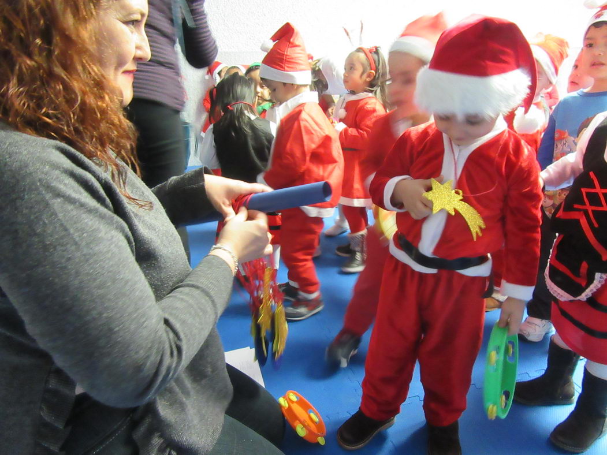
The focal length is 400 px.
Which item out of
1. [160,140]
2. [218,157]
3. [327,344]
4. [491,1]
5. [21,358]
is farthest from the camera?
[491,1]

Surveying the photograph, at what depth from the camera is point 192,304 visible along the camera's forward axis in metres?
0.58

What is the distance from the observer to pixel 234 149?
187 cm

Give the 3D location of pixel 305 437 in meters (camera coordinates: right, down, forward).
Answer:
(0.00, 0.59, 1.11)

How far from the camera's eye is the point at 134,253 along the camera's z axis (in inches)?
22.7

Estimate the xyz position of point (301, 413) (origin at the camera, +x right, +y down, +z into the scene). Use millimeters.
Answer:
(-7, 533, 1135)

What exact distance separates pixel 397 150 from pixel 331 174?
75 centimetres

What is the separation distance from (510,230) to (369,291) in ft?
1.81

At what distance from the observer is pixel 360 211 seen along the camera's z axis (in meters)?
2.30

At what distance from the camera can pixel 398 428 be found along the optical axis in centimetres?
119

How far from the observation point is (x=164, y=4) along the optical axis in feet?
3.70

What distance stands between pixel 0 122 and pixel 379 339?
926 mm

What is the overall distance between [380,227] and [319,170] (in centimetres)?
57

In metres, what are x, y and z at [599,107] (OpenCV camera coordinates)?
(1.06, -0.43, 1.42)

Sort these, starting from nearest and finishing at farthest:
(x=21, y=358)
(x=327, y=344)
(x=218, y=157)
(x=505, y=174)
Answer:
1. (x=21, y=358)
2. (x=505, y=174)
3. (x=327, y=344)
4. (x=218, y=157)

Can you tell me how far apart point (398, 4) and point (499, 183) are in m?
4.42

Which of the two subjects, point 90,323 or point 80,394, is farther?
point 80,394

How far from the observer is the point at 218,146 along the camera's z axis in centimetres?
191

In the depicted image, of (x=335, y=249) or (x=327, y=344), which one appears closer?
(x=327, y=344)

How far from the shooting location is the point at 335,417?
48.4 inches

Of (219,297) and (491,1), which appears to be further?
(491,1)

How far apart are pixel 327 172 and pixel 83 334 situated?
1.42m

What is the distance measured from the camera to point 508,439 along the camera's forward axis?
1159mm
